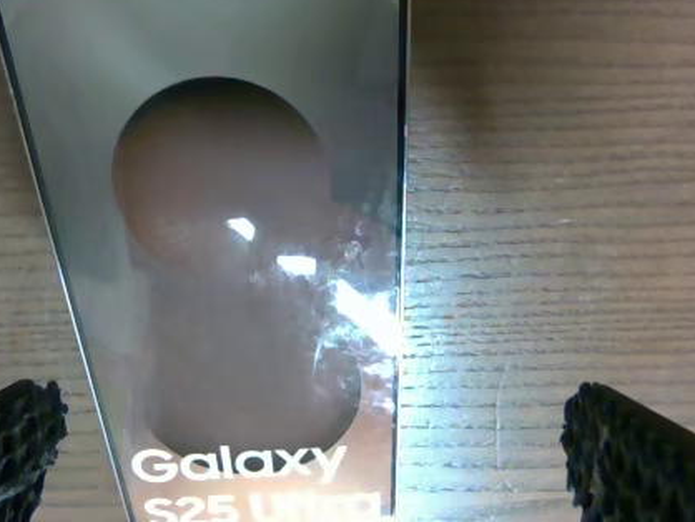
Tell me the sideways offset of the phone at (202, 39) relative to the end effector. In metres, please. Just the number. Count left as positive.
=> +0.020
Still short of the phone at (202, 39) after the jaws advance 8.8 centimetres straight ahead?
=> no
